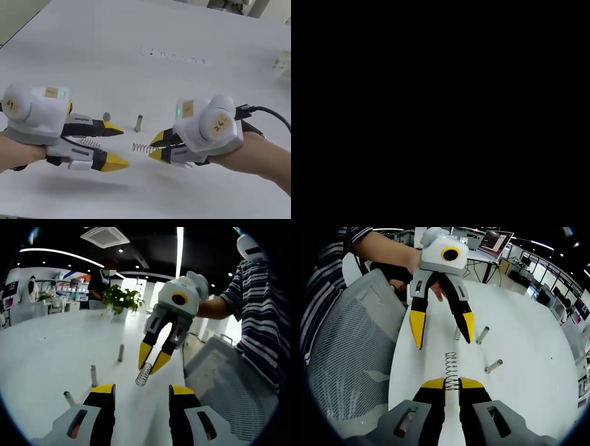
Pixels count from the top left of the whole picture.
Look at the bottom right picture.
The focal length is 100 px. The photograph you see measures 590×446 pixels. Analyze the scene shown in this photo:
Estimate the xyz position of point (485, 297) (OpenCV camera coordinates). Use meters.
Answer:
(0.184, -0.179, 0.392)

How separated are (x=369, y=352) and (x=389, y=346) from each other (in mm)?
64

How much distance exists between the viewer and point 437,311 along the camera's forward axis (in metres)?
0.30

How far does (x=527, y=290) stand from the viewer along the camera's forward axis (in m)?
2.90

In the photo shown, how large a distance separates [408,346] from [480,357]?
0.18 meters

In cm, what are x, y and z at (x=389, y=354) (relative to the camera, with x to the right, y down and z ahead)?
(-14.4, 4.8, 22.8)

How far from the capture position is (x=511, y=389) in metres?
0.17

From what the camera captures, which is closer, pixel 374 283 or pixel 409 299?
pixel 409 299

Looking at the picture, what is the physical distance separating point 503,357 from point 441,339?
0.17 meters

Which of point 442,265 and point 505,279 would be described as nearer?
point 442,265

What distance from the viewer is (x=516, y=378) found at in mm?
190

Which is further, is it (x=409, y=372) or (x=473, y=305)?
(x=473, y=305)

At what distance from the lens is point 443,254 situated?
4.23 inches

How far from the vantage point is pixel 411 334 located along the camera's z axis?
0.817 feet

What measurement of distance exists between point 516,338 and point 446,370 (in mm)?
258

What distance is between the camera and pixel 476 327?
28.0 centimetres

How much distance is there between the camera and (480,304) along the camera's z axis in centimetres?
35.2
